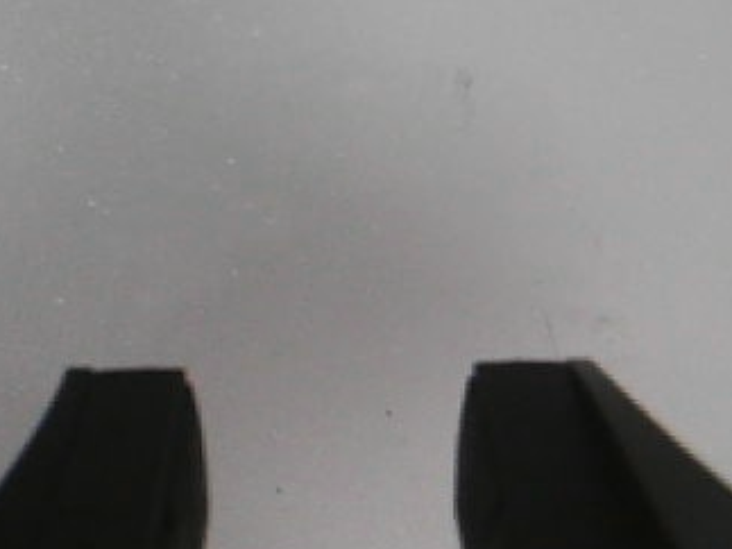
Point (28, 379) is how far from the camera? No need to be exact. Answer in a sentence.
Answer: The camera sees point (28, 379) at a depth of 24 centimeters.
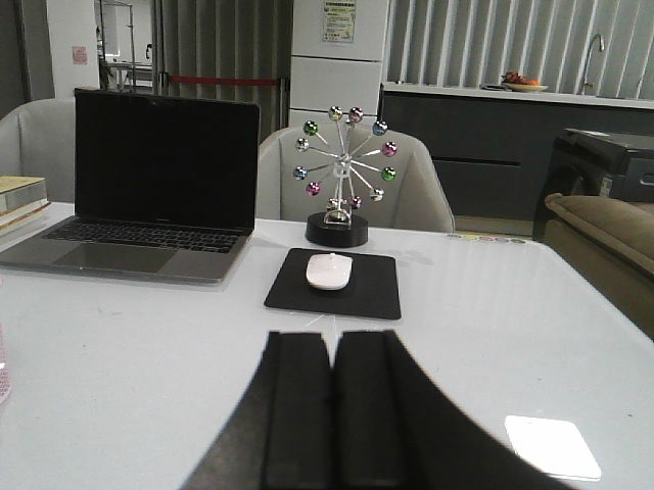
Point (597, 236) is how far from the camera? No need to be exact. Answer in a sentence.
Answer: The camera sees point (597, 236) at a depth of 141 centimeters.
